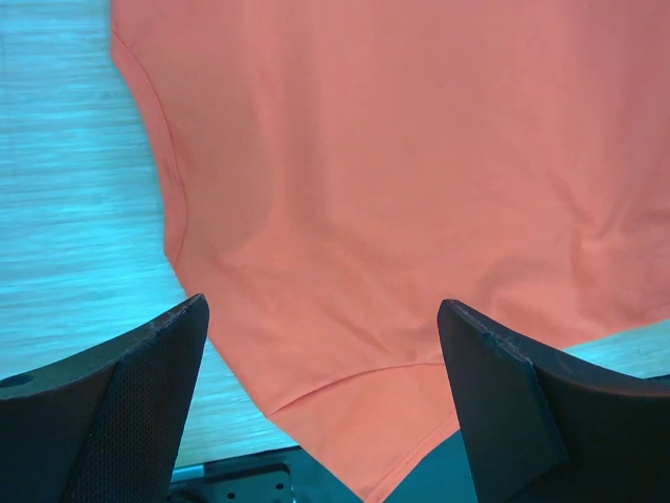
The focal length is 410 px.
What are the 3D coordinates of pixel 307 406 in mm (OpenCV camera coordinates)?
(-24, 128, 345)

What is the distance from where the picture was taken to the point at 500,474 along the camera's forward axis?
0.097 metres

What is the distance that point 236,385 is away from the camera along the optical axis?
1.082 ft

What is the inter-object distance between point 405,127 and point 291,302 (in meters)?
0.162

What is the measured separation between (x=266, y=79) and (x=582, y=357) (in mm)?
374

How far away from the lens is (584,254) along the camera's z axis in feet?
1.201

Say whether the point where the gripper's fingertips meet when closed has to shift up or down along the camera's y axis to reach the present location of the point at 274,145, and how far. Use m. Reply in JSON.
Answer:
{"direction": "up", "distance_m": 0.097}

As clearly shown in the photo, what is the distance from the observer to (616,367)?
399 millimetres

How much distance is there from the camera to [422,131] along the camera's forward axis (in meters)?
0.318

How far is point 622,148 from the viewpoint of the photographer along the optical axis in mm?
353

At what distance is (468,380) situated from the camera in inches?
4.65

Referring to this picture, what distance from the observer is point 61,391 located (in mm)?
67

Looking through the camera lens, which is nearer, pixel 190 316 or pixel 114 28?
pixel 190 316

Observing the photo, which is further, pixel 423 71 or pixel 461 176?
pixel 461 176

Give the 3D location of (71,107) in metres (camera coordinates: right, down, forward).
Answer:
(-0.177, -0.098, 0.271)

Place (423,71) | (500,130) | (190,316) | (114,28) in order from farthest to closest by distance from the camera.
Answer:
(500,130) → (423,71) → (114,28) → (190,316)

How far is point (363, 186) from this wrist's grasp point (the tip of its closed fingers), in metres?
0.184

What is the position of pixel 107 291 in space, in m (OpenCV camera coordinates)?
(-0.167, 0.028, 0.298)

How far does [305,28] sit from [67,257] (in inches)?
9.17

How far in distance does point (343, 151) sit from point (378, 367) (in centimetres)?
18.1

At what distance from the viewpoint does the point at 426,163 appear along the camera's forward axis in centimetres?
32.3

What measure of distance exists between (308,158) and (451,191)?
11.9cm

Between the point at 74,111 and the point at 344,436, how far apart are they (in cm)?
32.4

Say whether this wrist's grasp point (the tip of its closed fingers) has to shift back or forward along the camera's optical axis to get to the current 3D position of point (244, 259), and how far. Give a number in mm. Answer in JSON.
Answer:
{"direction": "forward", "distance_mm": 162}

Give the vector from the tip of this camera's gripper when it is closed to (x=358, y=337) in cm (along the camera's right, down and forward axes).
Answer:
(2.2, 5.2, 19.2)

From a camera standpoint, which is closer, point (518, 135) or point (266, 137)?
point (266, 137)

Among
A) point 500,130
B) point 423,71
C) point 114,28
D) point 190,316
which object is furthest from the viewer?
point 500,130
